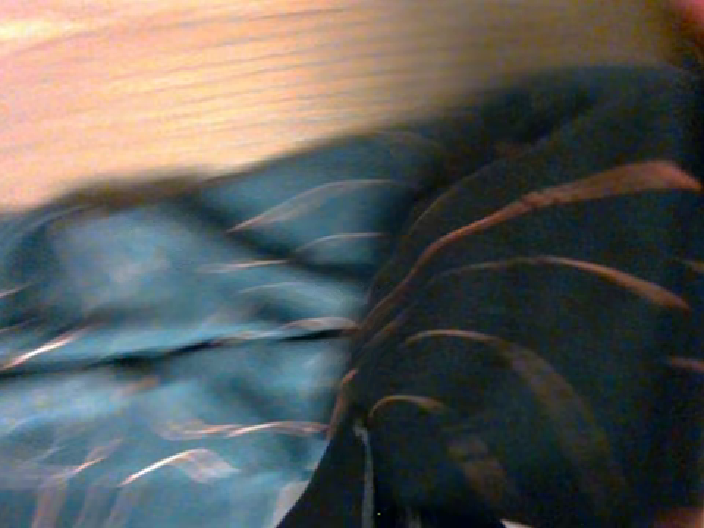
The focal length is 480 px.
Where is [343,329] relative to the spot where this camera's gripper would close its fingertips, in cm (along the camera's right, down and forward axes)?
(-0.9, -1.2, 7.1)

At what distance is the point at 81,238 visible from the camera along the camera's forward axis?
17.4cm

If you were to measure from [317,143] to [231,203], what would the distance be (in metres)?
0.036

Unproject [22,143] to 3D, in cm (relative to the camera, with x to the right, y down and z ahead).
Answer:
(-11.1, -4.1, 16.9)

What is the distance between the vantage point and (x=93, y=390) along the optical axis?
0.610 feet

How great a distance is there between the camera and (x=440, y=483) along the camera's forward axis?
0.209ft

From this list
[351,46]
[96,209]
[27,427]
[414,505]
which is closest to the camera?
[414,505]

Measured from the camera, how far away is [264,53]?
151 millimetres

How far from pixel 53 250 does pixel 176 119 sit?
67mm

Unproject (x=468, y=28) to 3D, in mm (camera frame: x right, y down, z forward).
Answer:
(35, -71, 140)

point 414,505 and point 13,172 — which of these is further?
point 13,172

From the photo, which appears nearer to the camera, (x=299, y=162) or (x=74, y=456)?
(x=299, y=162)

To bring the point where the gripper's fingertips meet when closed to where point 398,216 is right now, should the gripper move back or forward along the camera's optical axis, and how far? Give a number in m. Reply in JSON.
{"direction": "forward", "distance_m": 0.063}

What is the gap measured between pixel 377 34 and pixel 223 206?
0.075 metres

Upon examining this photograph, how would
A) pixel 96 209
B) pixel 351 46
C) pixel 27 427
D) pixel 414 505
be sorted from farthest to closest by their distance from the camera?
1. pixel 27 427
2. pixel 96 209
3. pixel 351 46
4. pixel 414 505

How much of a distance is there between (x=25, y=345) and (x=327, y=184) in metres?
0.130

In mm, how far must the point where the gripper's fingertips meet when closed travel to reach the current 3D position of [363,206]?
83

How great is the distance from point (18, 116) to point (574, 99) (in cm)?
18.2

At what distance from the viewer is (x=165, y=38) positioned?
0.508 ft

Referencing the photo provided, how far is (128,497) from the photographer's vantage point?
20.0cm

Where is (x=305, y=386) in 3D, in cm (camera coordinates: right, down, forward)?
(-1.6, 4.4, 17.1)

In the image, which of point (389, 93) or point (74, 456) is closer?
point (389, 93)

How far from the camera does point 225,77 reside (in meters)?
0.154

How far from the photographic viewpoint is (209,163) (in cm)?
16.1

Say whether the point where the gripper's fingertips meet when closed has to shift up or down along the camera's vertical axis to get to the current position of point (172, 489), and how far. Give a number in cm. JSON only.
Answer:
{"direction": "down", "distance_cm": 5.6}

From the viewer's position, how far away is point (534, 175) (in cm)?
14.4

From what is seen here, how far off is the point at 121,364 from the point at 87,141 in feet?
0.264
